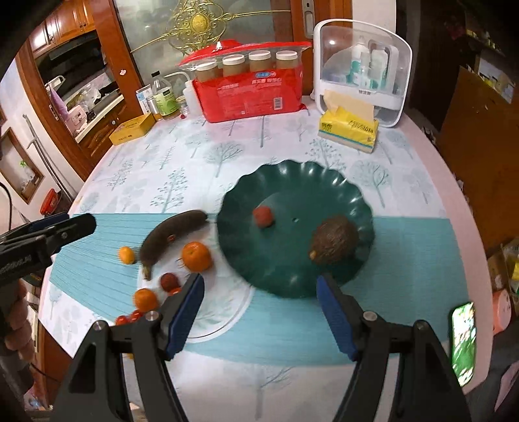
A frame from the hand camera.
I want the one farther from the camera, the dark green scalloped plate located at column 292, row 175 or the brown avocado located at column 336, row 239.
The dark green scalloped plate is further away.
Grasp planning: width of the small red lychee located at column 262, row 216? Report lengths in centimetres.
2.9 centimetres, roughly.
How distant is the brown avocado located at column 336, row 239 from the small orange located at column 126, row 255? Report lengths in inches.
Best guess: 13.2 inches.
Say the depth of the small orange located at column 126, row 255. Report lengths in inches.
Approximately 11.3 inches.
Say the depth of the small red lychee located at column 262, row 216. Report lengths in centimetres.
I'd say 28.9 centimetres.
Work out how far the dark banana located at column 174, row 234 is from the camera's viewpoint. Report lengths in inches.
The camera is 12.1 inches from the dark banana located at column 174, row 234.
